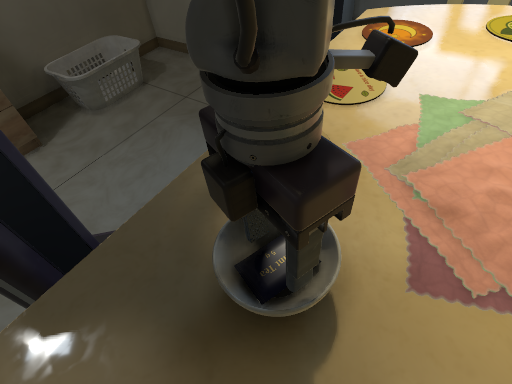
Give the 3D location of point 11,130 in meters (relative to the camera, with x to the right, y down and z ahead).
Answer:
(-1.332, -0.335, 1.653)

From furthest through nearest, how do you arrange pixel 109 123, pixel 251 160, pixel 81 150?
pixel 109 123 > pixel 81 150 > pixel 251 160

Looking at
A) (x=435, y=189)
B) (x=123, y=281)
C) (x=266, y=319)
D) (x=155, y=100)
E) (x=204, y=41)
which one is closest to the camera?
(x=204, y=41)

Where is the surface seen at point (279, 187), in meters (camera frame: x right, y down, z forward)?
(0.013, -0.002, 0.161)

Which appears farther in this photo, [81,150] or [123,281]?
[81,150]

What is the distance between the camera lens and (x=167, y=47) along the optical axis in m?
2.623

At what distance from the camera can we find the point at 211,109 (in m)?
0.213

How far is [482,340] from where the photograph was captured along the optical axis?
0.280 meters

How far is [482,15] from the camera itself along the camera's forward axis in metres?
0.753

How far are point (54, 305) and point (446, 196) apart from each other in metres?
0.475

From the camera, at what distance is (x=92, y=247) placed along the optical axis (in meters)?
0.897

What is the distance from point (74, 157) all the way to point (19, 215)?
1.252 meters

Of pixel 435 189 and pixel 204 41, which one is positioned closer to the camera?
pixel 204 41

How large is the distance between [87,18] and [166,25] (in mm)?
584

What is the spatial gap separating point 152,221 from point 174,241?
0.161 feet

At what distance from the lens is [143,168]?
1615 millimetres

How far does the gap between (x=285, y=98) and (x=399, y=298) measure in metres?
0.269

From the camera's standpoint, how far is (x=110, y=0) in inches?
86.90

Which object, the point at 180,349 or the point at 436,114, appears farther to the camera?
the point at 436,114

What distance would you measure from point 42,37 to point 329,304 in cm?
245.9

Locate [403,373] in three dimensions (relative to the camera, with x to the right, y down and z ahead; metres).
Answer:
(0.130, 0.161, 0.268)

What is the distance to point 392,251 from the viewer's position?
1.141 feet

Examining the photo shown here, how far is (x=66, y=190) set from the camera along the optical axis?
155.2 cm
